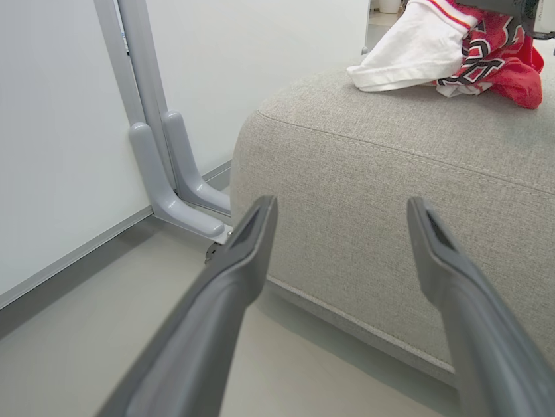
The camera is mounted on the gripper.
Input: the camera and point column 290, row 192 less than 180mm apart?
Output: No.
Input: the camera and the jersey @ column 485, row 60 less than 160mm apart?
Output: No.
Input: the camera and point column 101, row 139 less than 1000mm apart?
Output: Yes.
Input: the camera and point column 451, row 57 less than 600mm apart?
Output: Yes.
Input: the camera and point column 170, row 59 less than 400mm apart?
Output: No.
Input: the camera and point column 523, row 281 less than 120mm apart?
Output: No.
